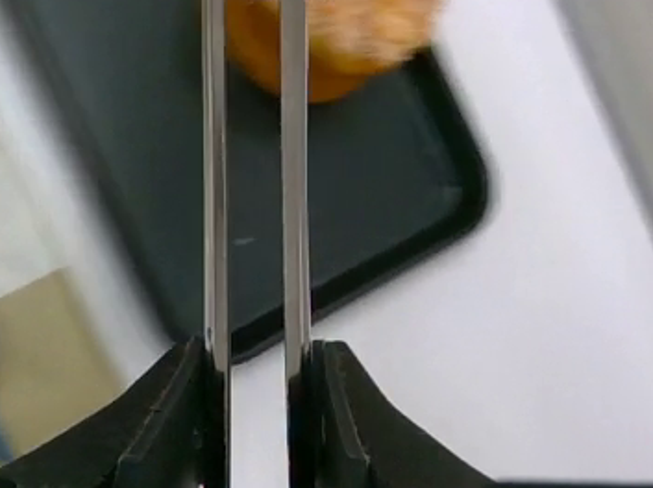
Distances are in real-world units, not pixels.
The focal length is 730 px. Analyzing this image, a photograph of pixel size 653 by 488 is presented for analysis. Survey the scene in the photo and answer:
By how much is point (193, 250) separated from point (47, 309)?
84 millimetres

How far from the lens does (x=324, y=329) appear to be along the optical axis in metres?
0.419

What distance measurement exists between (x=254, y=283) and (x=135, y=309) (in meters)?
0.068

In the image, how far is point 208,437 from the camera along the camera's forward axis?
0.436 ft

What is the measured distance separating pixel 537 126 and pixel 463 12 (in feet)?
0.312

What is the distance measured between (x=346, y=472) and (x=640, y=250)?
0.520m

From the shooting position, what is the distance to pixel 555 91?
1.751 ft

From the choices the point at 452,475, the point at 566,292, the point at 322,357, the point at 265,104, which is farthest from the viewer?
the point at 566,292

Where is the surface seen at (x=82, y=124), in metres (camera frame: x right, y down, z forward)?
(-0.127, -0.062, 0.372)

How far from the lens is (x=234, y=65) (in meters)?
0.417

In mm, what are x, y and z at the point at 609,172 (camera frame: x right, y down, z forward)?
(208, -52, 546)

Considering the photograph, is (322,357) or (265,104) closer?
(322,357)

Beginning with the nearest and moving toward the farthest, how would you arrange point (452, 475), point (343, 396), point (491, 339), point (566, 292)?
point (452, 475), point (343, 396), point (491, 339), point (566, 292)

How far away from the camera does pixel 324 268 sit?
426 millimetres

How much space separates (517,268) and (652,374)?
0.461 feet

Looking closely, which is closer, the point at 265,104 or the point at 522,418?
the point at 265,104

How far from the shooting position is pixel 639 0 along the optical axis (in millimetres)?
526

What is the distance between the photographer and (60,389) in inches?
13.37

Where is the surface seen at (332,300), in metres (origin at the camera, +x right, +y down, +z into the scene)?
(0.003, 0.032, 0.406)

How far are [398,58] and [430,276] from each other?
0.466ft

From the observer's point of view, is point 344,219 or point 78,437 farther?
point 344,219

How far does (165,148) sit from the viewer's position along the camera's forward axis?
392 millimetres

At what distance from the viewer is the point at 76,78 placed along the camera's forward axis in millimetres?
375
